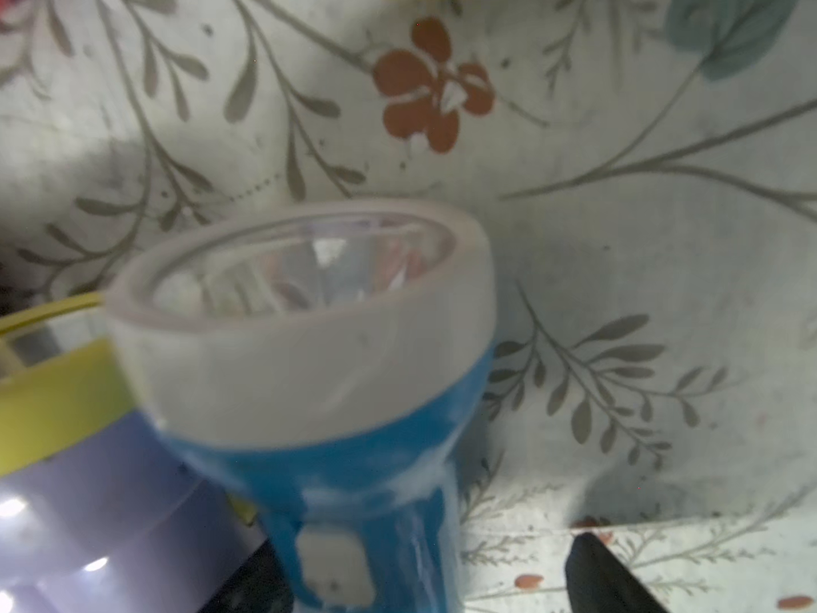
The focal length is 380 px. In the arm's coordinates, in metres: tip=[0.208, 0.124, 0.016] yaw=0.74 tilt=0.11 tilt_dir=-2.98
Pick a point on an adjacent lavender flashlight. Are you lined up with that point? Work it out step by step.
Adjacent lavender flashlight: at (23, 533)
Going straight down, the gripper lands at: (441, 556)
Gap right in the picture ≈ -0.059 m
Gap up in the picture ≈ 0.036 m
Picture right, in the arm's axes = (cos(yaw), sin(yaw)) = (cos(0.74), sin(0.74)) = (0.738, 0.674)
Picture up, in the arm's axes = (-sin(yaw), cos(yaw)) = (-0.674, 0.738)
Move = gap right × picture right + gap up × picture up = -0.059 × (0.738, 0.674) + 0.036 × (-0.674, 0.738) = (-0.068, -0.013) m
Target = tip + move = (0.208, 0.124) + (-0.068, -0.013) = (0.140, 0.111) m
Length of the move = √((-0.068)² + (-0.013)²) = 0.069 m
Lined up (within 0.02 m)? 0.069 ≥ 0.02, so no
